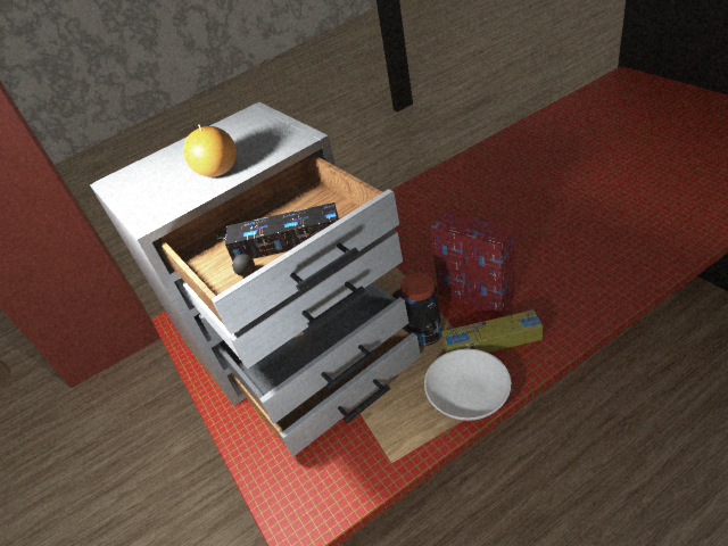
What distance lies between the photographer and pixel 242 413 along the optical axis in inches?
43.63

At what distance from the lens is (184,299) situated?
0.977 metres

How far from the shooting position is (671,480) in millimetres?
1534

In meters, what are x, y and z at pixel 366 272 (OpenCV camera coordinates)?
(0.005, -0.001, 0.900)

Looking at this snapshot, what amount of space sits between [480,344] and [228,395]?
504 mm

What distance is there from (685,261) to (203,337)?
1000 millimetres

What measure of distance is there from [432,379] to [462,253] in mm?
257

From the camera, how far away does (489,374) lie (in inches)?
41.46

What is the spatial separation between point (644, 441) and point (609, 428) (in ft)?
0.322

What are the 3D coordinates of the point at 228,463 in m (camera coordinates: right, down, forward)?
(-0.250, 0.351, 1.031)

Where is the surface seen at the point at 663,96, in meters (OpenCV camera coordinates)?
(0.907, -0.535, 1.696)

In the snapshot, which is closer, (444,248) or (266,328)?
(266,328)

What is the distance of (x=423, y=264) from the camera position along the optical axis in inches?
52.53

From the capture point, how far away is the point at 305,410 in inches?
41.83

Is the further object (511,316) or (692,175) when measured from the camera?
(692,175)

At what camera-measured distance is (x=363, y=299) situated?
1.133 meters

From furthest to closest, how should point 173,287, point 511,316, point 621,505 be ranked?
point 621,505, point 511,316, point 173,287

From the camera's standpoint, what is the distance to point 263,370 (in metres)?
1.044

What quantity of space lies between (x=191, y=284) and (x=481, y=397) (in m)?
0.555

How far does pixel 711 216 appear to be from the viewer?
1.277 metres

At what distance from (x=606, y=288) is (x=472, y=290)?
0.926 feet

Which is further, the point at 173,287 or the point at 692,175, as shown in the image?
the point at 692,175

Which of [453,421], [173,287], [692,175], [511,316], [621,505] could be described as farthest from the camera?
[621,505]
